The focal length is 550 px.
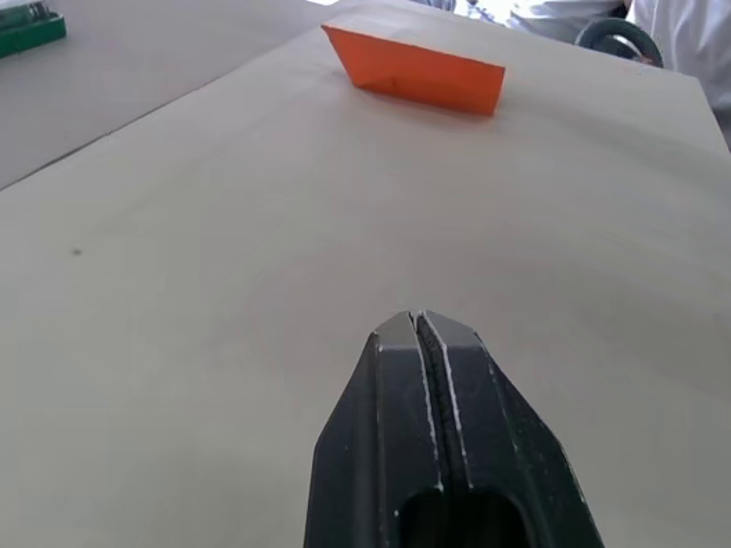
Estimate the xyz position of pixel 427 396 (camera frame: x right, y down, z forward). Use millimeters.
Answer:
(8, 15, 66)

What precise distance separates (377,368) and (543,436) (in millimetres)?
22

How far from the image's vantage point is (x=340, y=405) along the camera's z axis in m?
0.07

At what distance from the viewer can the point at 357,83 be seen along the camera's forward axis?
16.74 inches

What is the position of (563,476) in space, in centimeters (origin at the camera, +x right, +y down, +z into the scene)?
(2.3, 2.3, 6.1)

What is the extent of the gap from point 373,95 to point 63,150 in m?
0.23

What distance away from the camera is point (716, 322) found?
0.937 feet

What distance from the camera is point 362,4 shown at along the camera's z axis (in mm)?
717

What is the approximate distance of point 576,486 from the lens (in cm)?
6.0

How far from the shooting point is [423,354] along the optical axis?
7.5 cm

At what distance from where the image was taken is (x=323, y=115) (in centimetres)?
39.7

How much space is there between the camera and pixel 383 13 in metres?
0.69

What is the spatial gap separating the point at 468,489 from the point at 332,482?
0.01m

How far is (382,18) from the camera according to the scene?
67.1 centimetres

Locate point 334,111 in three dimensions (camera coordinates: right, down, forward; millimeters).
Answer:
(-22, -118, 404)
